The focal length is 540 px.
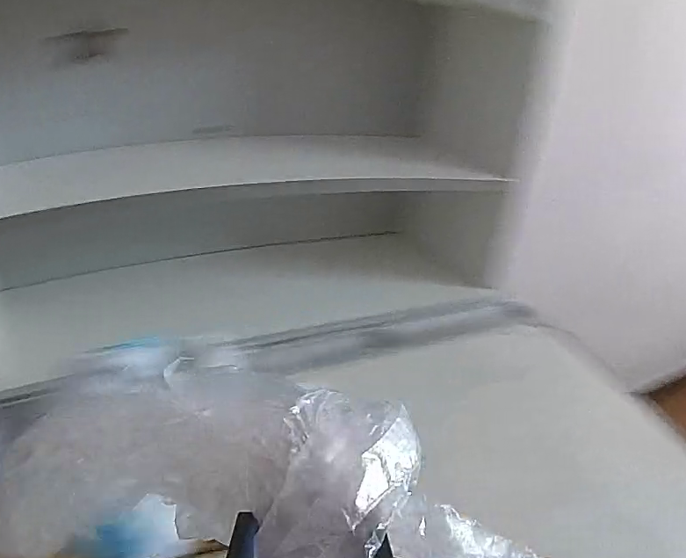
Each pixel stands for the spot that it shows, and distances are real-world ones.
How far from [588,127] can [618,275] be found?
0.411 m

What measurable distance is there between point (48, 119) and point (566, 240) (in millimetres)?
841

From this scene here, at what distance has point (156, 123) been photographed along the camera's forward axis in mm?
468

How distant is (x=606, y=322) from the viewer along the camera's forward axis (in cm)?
116.2

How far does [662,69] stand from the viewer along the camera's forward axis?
0.850 meters

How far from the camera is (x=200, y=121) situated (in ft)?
1.609

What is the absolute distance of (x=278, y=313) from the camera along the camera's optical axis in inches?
18.51

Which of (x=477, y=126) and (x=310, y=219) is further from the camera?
(x=310, y=219)

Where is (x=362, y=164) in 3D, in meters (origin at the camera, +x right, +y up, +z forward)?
(0.018, 0.101, 0.471)

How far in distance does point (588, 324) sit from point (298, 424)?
1155 mm

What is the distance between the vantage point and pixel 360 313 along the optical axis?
489 millimetres

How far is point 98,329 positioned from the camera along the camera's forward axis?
0.413 meters

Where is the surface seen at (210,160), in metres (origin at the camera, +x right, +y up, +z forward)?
(-0.107, 0.101, 0.432)

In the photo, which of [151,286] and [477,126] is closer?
[151,286]

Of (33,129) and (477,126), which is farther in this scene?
(477,126)

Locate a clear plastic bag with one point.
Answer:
[299,473]

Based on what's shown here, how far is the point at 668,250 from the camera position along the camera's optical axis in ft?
3.825

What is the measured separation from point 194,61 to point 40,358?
296 millimetres
